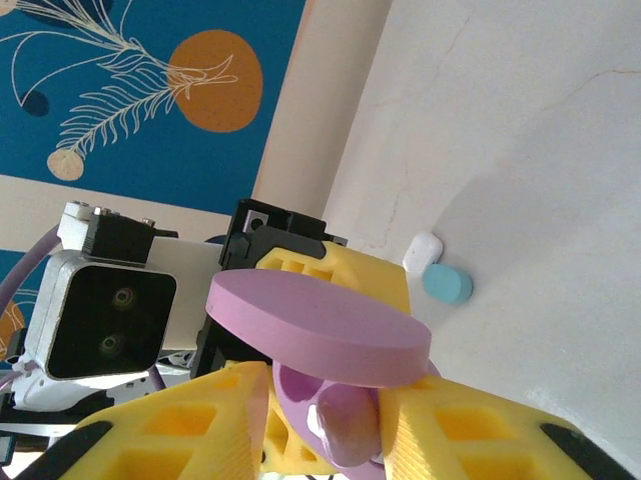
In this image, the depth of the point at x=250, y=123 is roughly 70 centimeters.
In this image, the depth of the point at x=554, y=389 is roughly 35 centimeters.
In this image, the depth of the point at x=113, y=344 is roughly 14 centimeters.
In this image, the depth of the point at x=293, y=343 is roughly 7 centimeters.
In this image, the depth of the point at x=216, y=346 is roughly 16 centimeters.
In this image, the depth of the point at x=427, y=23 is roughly 58 centimeters.
